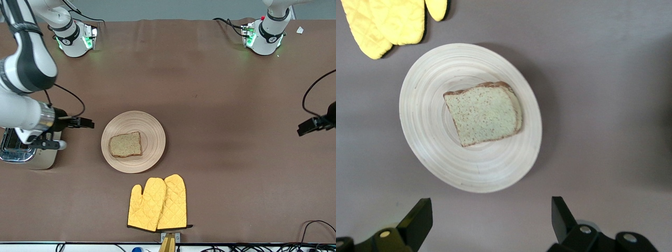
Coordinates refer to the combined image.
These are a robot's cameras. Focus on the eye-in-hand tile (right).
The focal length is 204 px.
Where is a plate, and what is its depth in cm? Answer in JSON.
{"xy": [422, 126], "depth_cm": 44.0}
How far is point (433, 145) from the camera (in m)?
0.45
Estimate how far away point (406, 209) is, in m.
0.57
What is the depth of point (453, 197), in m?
0.51
